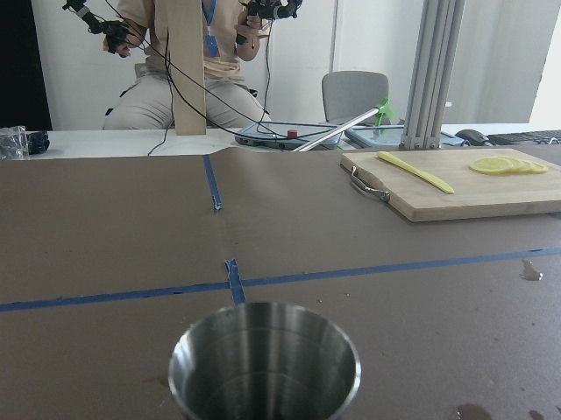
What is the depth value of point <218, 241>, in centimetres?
40.8
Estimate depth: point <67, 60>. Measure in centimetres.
220.6
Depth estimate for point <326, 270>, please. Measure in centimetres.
36.4
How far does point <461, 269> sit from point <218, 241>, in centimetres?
23.1
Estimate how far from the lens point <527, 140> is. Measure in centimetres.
128.0
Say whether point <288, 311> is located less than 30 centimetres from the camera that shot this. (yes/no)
Yes.
